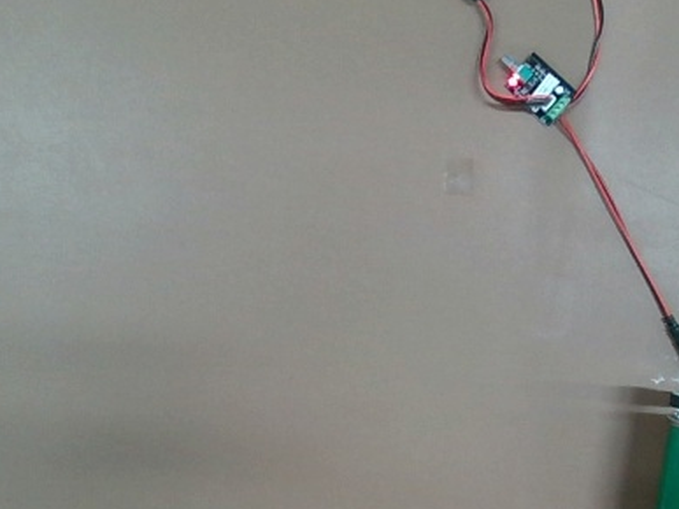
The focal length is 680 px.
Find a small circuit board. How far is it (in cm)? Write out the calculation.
Location: (536, 79)
Opposite edges: (509, 57), (563, 111)
Apparent span = √((563 − 509)² + (111 − 57)²) = 76 px
Actual span ≈ 6.3 cm
Depth = focal length × actual span ÷ apparent span = 680 × 6.3 ÷ 76 = 56.4 cm
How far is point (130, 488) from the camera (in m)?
0.593
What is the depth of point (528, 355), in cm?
58.6
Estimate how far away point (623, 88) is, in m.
0.554
